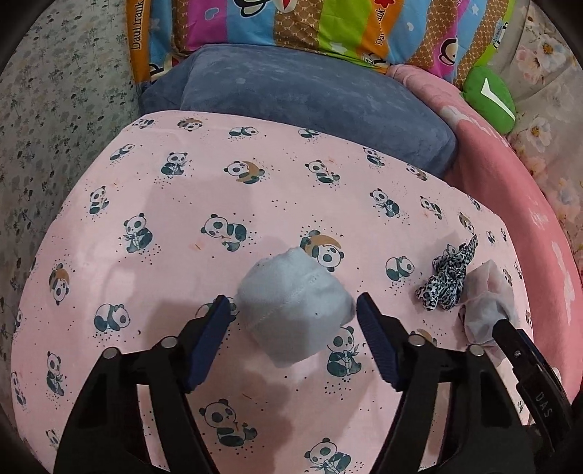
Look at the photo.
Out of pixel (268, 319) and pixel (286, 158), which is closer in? It looks like pixel (268, 319) is nearer.
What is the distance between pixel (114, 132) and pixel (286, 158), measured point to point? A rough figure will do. It comes to 467 mm.
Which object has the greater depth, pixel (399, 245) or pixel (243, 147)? Probably pixel (243, 147).
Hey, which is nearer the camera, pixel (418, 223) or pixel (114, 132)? Pixel (418, 223) is nearer the lens.
